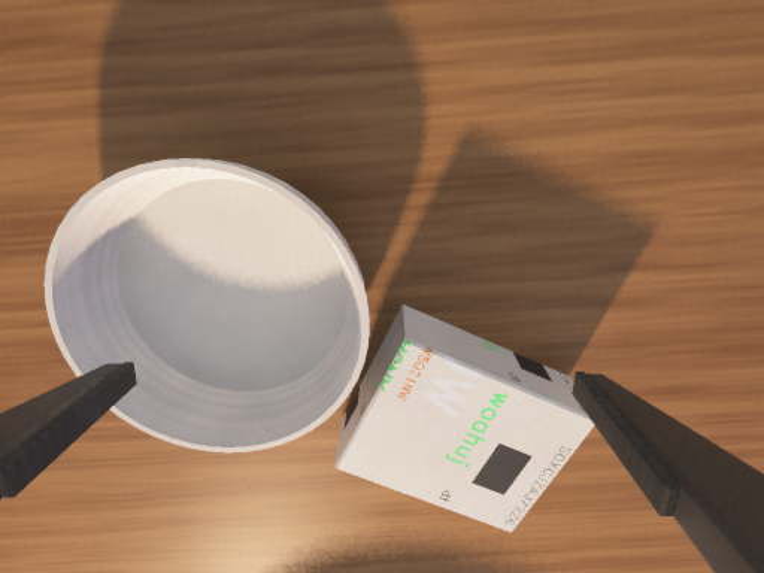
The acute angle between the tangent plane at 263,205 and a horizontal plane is 0 degrees.
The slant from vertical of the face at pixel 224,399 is 25 degrees.
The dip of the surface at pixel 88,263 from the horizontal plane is 72 degrees.
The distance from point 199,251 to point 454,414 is 0.089 metres.
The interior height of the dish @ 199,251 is 0.021 metres.
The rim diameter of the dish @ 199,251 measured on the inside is 0.082 metres.
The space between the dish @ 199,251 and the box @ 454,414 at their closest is 0.006 metres.
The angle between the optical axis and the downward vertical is 22 degrees.
